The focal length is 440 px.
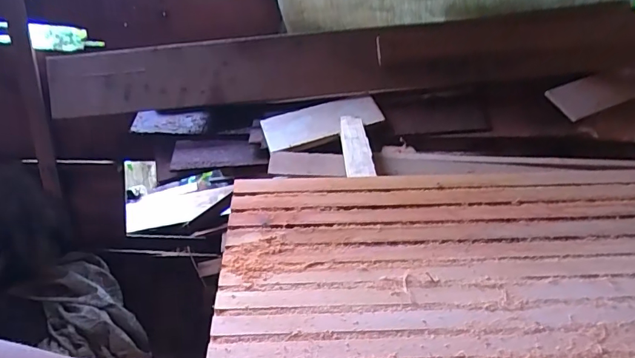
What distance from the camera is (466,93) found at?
95.4cm

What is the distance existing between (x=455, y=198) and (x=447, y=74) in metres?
0.454

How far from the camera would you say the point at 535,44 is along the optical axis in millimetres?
962

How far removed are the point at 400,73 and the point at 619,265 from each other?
589 mm

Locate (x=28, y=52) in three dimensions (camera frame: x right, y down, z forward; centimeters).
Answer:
(-68.6, -30.0, 104.7)

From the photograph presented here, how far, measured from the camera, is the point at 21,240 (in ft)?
4.113

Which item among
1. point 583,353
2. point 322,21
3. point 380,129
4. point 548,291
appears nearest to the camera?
point 583,353

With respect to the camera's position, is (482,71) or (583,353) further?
(482,71)

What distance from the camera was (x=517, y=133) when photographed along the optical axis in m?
0.901

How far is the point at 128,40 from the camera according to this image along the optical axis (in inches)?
43.60

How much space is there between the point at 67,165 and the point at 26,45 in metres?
0.341

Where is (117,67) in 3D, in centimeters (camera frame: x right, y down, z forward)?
(-41.9, -23.2, 92.1)

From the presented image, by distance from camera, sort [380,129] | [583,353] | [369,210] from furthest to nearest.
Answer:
[380,129]
[369,210]
[583,353]

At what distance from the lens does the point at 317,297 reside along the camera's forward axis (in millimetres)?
482

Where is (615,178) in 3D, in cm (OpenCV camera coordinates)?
(43.9, 0.0, 64.9)

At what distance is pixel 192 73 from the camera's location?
925 millimetres

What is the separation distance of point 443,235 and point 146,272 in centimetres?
99.9

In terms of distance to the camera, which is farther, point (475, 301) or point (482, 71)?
point (482, 71)

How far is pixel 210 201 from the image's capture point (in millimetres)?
1437

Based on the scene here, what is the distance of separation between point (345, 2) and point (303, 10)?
0.344ft

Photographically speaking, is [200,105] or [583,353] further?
[200,105]

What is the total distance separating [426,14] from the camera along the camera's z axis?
40.35 inches

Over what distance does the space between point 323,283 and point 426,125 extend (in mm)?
531
